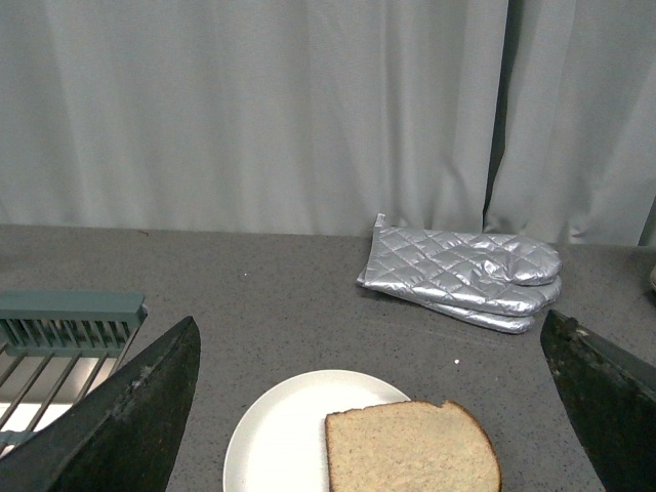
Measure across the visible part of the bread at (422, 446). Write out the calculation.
Actual size: about 13.9 cm
Opposite edges: (326, 446), (492, 446)
Size in the image = 492 - 326 = 166 px
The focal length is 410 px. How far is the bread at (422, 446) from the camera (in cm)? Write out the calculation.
Depth = focal length * actual size / size in the image = 410 * 13.9 / 166 = 34.3 cm
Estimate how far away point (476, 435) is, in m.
0.34
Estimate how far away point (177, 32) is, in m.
0.52
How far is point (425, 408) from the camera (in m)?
0.37
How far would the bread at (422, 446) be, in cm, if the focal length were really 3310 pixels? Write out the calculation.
Depth = focal length * actual size / size in the image = 3310 * 13.9 / 166 = 277.2 cm
